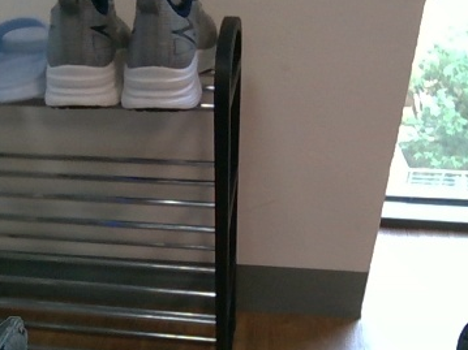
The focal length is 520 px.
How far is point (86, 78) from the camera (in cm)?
56.5
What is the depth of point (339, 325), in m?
1.010
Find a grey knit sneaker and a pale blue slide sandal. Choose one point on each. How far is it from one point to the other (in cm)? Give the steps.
Grey knit sneaker: at (175, 34), depth ≈ 53.6 cm
Pale blue slide sandal: at (12, 67), depth ≈ 58.8 cm
Gap across the image ≈ 18.9 cm
Depth gap = 58.8 - 53.6 = 5.2 cm
Total distance = sqrt(gap across the image^2 + depth gap^2) = sqrt(18.9^2 + 5.2^2) = 19.6 cm
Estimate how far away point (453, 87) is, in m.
1.149
